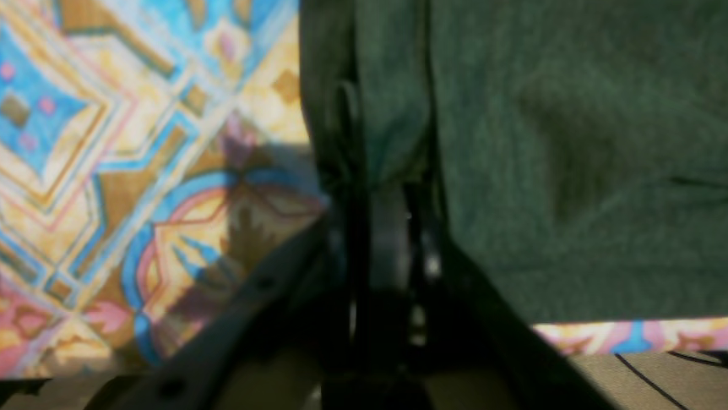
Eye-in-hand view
[request] I'd like the distance from the camera to the spot at x=540, y=163. Use centimeters. Number only.
[reply] 12.1
[request] Say which is nearer to the lens: the spot at x=57, y=304 or the spot at x=410, y=248.
[reply] spot at x=410, y=248
[request] which of the spot at x=623, y=118 and the spot at x=59, y=259 does the camera see from farther away
[reply] spot at x=59, y=259
[request] Depth to the spot at x=293, y=37, please. Use centimeters. Number only.
[reply] 12.8
[request] Guess how far the spot at x=301, y=169 is from the lens. Use centimeters. Number only.
[reply] 13.6
